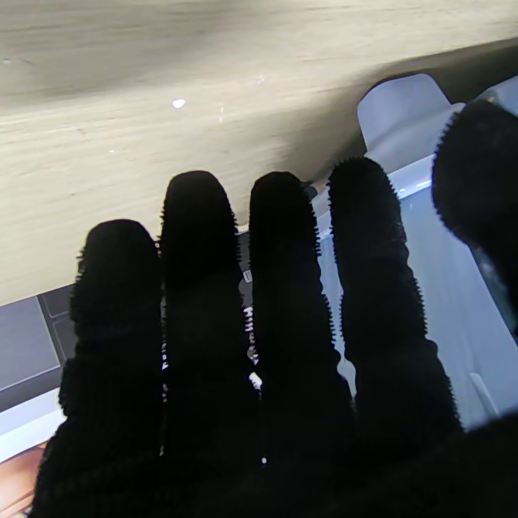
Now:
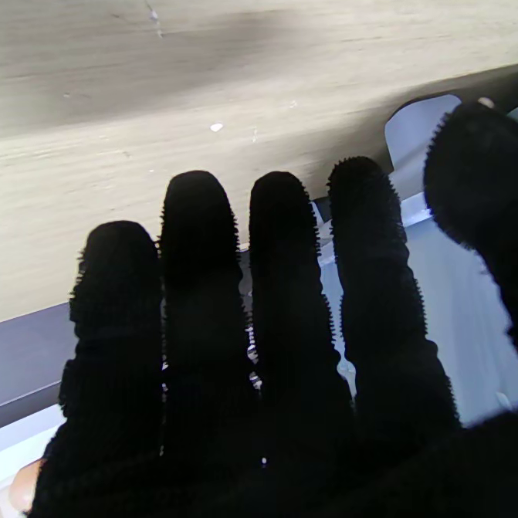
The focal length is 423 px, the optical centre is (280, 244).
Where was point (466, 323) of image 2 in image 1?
[440, 306]
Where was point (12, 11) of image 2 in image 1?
out of view
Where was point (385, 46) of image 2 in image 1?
[354, 17]
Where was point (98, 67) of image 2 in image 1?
[39, 29]
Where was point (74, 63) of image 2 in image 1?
[11, 24]
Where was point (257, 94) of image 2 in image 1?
[220, 67]
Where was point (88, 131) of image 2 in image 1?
[35, 105]
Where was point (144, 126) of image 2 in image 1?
[99, 101]
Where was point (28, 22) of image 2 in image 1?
out of view
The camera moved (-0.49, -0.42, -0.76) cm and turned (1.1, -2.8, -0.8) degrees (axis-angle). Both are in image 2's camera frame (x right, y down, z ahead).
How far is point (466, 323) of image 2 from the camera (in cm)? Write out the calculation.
Match in image 1: (440, 306)
Lens distortion: small
Corrected for the turn = (440, 306) rotated by (-1.1, 2.8, 0.8) degrees = (464, 318)
Parallax in y = 318 - 323 = -5 px, too small to triangulate
Estimated depth ~ 21.7 cm
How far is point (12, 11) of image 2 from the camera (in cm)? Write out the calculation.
Match in image 1: out of view, so can't triangulate
Estimated depth ~ 9.9 cm
